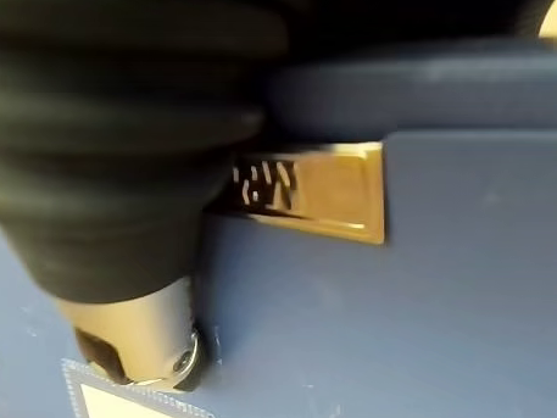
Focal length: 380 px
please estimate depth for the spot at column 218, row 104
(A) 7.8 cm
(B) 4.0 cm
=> A
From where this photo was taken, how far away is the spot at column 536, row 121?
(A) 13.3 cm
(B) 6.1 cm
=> B
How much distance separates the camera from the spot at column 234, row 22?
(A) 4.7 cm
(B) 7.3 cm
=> B
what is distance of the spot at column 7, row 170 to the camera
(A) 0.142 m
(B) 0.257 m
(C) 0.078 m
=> C
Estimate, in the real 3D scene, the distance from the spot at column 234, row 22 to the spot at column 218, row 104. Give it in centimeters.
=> 1.4 cm.
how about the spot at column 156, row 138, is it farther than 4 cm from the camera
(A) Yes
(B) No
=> A
